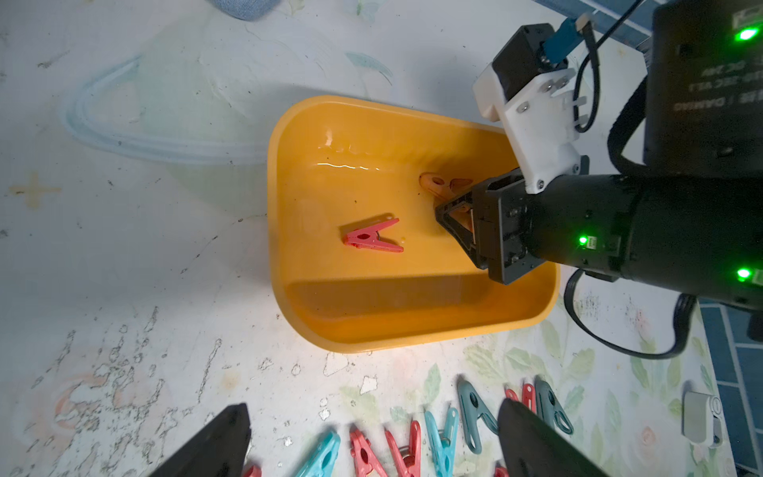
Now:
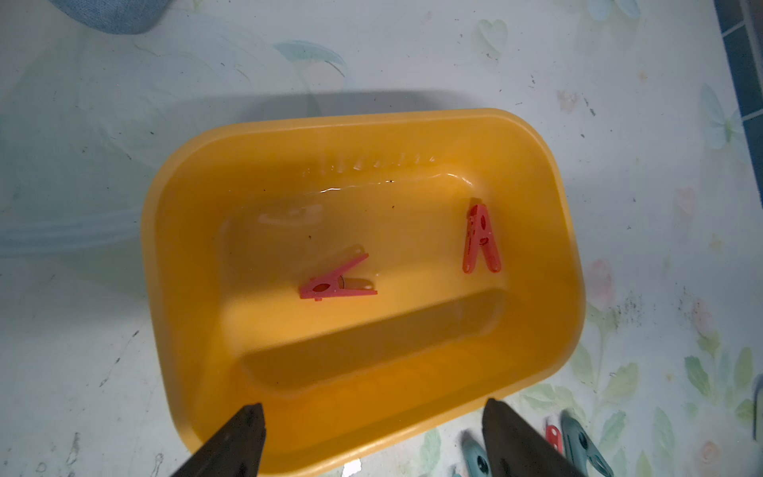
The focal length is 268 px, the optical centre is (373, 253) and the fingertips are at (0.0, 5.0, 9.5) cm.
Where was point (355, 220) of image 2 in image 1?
[391, 195]
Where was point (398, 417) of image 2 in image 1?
[404, 333]
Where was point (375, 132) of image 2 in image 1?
[423, 123]
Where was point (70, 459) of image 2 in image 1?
[147, 327]
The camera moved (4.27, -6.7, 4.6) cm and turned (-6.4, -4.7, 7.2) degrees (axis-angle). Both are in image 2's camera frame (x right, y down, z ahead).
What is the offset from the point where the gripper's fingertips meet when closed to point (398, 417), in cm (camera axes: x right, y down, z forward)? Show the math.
Match in image 1: (404, 333)
Lens distortion: small
Without the rotation = (404, 333) rotated by (6.4, 4.7, -7.2) degrees = (433, 296)
Shift in y = 296 − 417 = -121 px
Pixels from centre = 296 − 253 = 43 px
Depth = (focal length × move down − pixels from centre × move ahead) / shift = (268 × (-6.7) − 43 × 4.6) / (-121) = (-1795.6 − 197.8) / (-121) = -1993.4 / (-121) = 16.5 cm
Right of the camera ≈ 1.5 cm
Down from the camera ≈ 9.5 cm
From the fingertips = (right, down, depth) − fingertips = (1.5, 9.5, 16.5) − (0.0, 5.0, 9.5) = (1.5, 4.5, 7.0) cm
Between the fingers? no
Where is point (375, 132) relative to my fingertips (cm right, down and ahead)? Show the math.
Match in image 1: (423, 123)
Lens distortion: small
Without the rotation = (423, 123) rotated by (6.4, 4.7, -7.2) degrees = (430, 74)
Shift in y = 74 − 132 = -58 px
Pixels from centre = 74 − 253 = -179 px
Depth = (focal length × move down − pixels from centre × move ahead) / shift = (268 × (-6.7) − (-179) × 4.6) / (-58) = (-1795.6 − (-823.4)) / (-58) = -972.2 / (-58) = 16.8 cm
Right of the camera ≈ 0.1 cm
Down from the camera ≈ -7.1 cm
From the fingertips = (right, down, depth) − fingertips = (0.1, -7.1, 16.8) − (0.0, 5.0, 9.5) = (0.1, -12.1, 7.3) cm
Between the fingers? no
